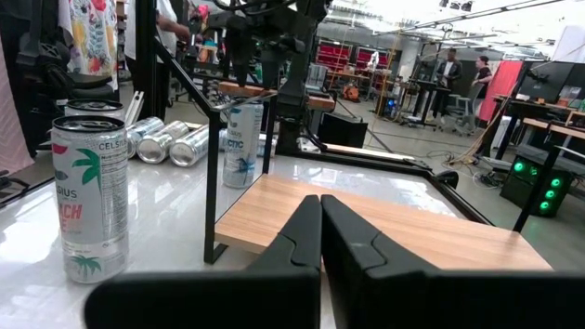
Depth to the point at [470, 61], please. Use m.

4.28

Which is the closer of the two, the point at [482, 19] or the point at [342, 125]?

point at [342, 125]

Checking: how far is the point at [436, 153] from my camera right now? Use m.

3.69

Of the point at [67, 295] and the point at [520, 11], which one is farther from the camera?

point at [520, 11]

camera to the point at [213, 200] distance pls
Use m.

0.31

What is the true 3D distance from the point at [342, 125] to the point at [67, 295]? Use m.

2.63

